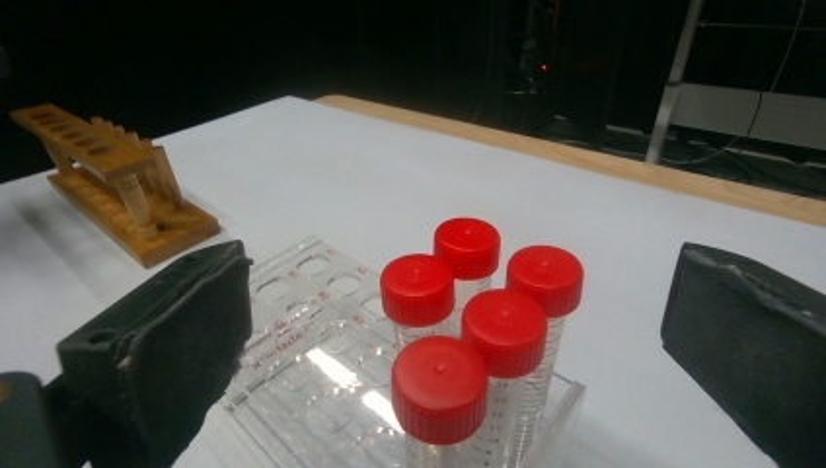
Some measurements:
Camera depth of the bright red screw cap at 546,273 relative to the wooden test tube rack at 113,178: closer.
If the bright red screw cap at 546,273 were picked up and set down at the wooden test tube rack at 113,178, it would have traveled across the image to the left.
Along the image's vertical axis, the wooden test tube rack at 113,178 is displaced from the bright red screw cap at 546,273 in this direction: up.
